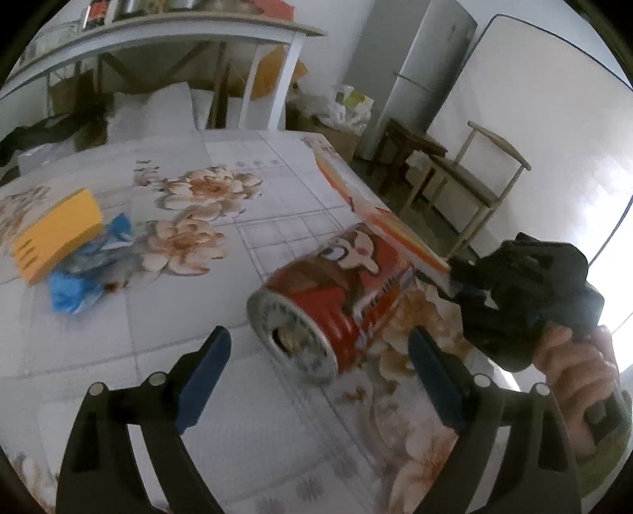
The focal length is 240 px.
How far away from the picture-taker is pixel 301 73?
1223 millimetres

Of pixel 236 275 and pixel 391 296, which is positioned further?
pixel 236 275

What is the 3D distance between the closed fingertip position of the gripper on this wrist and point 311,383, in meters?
0.035

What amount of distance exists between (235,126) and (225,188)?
3.873 feet

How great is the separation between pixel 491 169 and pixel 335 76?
1370 mm

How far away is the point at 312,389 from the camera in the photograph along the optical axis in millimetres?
132

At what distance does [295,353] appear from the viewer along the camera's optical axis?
0.384 feet

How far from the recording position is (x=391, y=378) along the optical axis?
150mm

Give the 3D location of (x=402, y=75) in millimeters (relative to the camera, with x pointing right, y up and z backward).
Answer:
(557, 1243, -1144)

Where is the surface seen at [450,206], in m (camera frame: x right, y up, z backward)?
(0.882, 0.398, -1.409)

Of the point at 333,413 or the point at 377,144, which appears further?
the point at 377,144

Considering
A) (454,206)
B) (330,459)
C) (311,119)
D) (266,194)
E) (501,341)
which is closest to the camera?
(330,459)

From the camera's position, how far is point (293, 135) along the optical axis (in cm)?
39.4

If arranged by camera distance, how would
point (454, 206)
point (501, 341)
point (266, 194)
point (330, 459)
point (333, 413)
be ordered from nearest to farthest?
point (330, 459), point (333, 413), point (501, 341), point (266, 194), point (454, 206)

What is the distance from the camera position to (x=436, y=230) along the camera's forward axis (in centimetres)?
133.2

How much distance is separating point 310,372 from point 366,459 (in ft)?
0.220

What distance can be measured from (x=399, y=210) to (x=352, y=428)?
134.0 cm

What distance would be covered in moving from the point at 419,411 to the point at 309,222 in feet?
0.626

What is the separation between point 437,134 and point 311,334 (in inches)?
71.83

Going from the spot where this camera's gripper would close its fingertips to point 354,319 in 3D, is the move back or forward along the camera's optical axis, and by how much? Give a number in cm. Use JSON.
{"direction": "back", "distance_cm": 2.1}

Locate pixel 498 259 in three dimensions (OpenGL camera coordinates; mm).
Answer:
(124, 5, -132)

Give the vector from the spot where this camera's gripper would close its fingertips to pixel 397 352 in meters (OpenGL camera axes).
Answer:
(0.059, -0.028, -0.034)

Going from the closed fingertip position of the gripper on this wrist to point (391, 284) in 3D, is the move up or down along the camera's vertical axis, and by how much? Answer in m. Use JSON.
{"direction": "up", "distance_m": 0.025}

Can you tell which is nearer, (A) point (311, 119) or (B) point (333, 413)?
(B) point (333, 413)

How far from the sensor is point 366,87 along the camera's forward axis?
139.9 centimetres

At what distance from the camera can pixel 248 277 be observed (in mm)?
173

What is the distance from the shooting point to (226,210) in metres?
0.215
